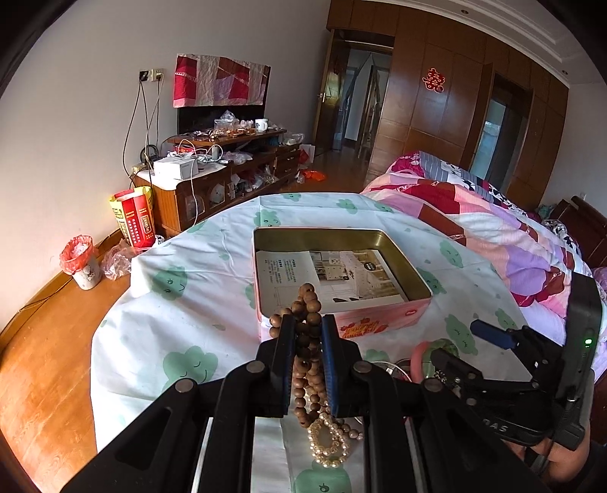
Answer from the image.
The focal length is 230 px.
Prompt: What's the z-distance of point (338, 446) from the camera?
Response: 140 mm

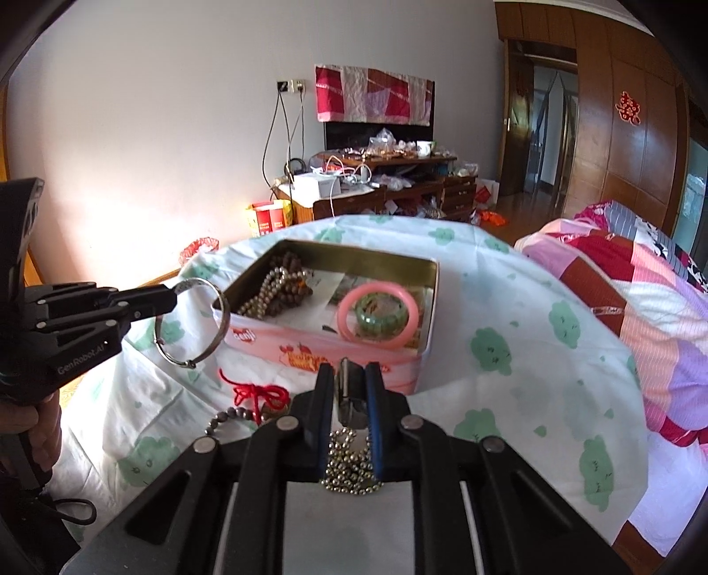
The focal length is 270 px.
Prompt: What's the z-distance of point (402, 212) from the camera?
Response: 1634 mm

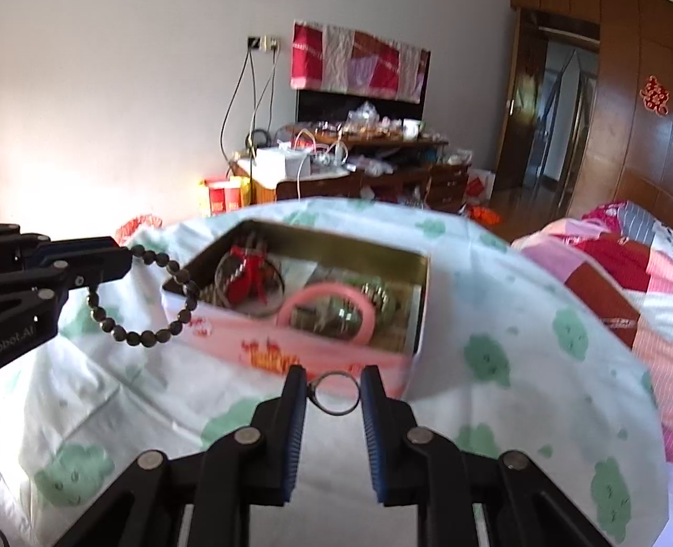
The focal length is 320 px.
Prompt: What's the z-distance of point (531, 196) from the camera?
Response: 3312 mm

